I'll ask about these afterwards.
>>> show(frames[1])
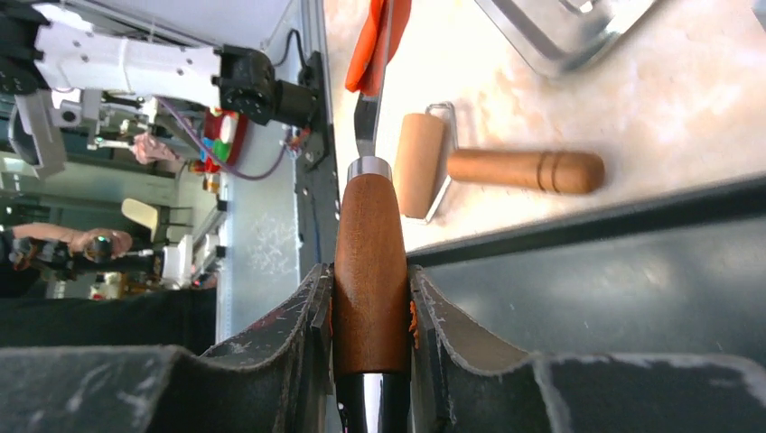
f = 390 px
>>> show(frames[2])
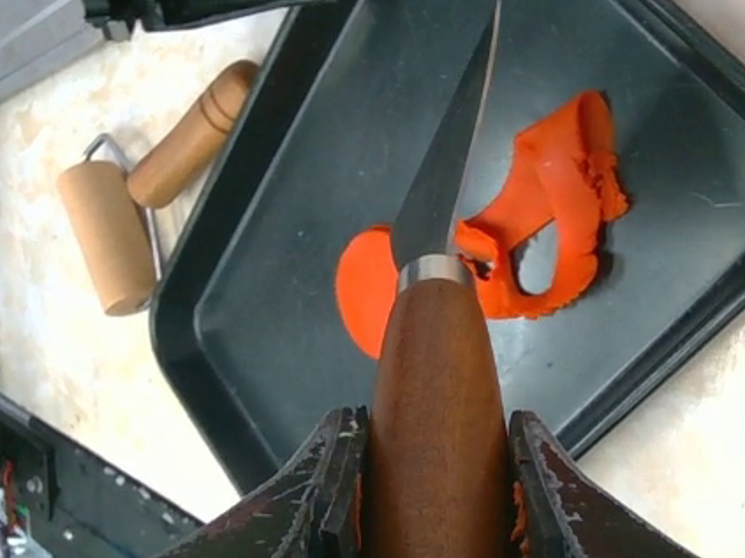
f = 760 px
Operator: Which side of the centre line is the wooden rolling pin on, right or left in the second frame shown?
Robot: Left
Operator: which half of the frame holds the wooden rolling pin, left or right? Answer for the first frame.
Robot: Right
